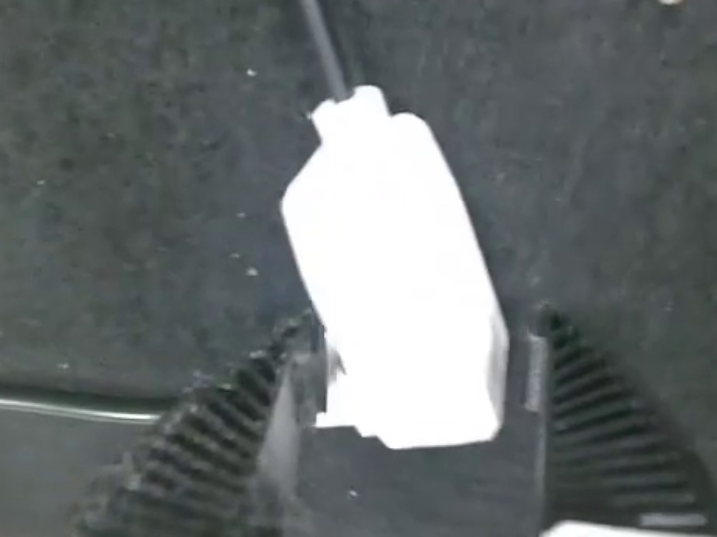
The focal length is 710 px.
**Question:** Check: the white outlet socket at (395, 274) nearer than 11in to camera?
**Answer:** Yes.

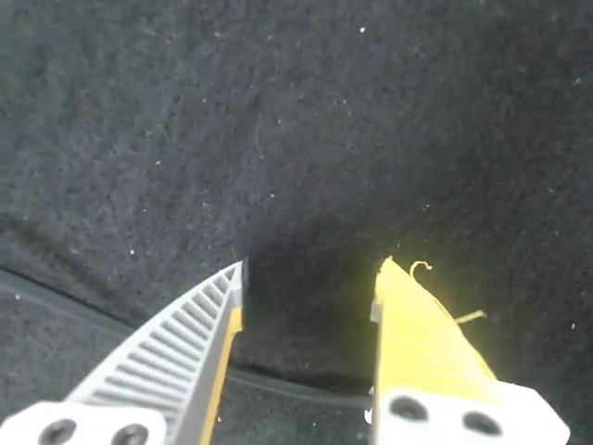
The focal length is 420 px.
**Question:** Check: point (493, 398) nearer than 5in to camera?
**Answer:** Yes.

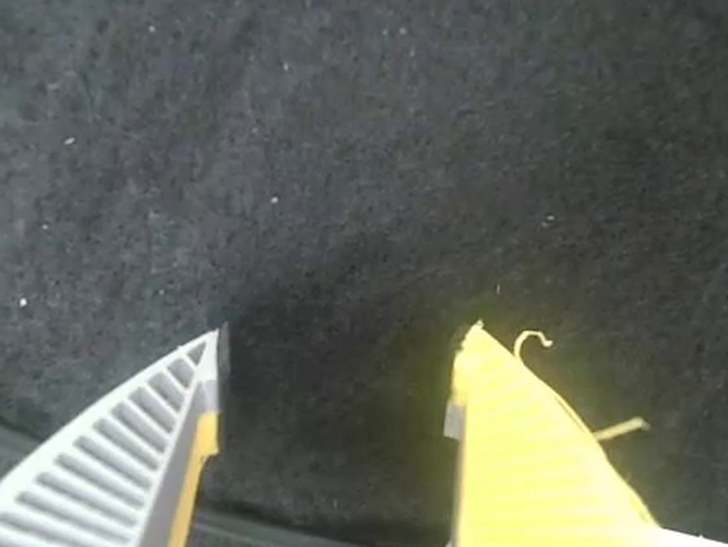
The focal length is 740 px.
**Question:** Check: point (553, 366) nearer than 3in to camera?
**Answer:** No.

